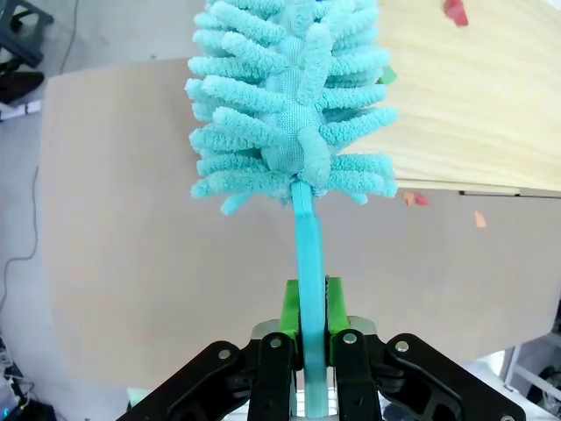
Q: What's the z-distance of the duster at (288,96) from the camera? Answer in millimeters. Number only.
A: 101
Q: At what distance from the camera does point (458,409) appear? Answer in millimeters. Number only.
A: 67
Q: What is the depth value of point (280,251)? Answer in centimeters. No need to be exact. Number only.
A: 52
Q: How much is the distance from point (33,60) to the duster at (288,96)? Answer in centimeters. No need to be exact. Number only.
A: 185
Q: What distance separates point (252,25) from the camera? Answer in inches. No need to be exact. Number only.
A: 4
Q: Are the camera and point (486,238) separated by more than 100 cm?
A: no
